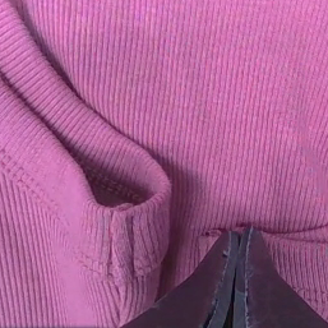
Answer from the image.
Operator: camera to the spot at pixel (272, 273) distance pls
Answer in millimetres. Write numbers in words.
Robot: one hundred four millimetres
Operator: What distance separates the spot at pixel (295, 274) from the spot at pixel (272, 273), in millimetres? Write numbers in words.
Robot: forty-three millimetres
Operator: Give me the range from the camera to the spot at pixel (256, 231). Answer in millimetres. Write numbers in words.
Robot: one hundred forty-one millimetres
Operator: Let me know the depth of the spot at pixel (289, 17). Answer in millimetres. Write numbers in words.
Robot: one hundred thirty-nine millimetres
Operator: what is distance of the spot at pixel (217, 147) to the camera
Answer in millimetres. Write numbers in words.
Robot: one hundred forty-nine millimetres
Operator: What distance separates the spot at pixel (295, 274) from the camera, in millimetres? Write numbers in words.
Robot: one hundred forty-three millimetres
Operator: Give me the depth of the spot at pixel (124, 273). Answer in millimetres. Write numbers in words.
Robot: one hundred forty-eight millimetres
